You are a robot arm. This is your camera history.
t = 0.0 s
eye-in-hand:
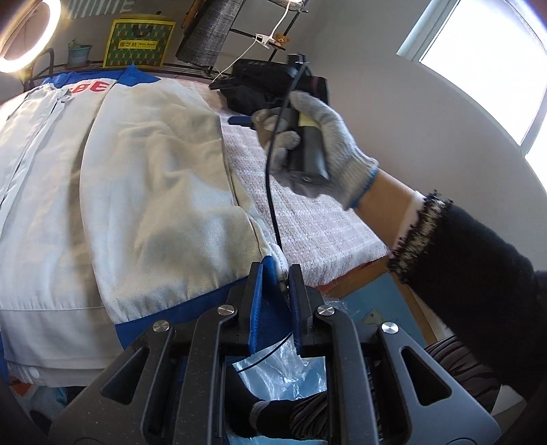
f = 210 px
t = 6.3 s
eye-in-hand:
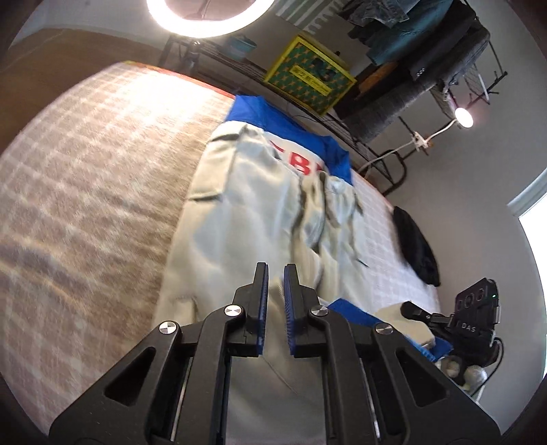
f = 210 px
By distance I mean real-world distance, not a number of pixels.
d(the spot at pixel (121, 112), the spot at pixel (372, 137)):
949 mm
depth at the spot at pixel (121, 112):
226 mm
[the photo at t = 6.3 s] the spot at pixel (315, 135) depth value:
482 mm
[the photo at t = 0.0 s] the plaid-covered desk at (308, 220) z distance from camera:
306 mm
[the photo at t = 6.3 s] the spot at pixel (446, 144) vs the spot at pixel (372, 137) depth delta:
356 mm
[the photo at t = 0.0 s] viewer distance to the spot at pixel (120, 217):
152 mm
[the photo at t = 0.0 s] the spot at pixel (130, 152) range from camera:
201 mm
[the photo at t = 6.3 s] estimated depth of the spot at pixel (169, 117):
276 mm
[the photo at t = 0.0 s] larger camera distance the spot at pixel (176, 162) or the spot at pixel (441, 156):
The spot at pixel (441, 156)
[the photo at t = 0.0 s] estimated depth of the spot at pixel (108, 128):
210 mm
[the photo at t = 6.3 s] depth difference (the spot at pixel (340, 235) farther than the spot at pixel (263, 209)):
78 mm
